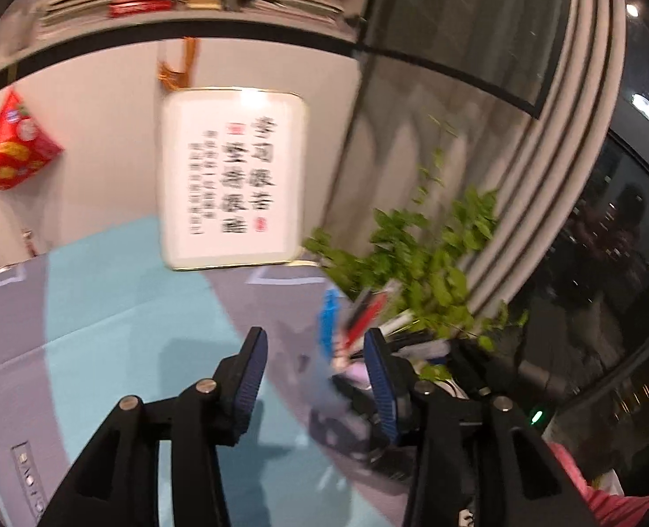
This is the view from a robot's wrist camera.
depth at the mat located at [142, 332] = 253 mm
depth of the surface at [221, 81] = 463 mm
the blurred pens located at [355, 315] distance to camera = 229 mm
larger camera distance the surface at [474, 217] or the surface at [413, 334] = the surface at [474, 217]
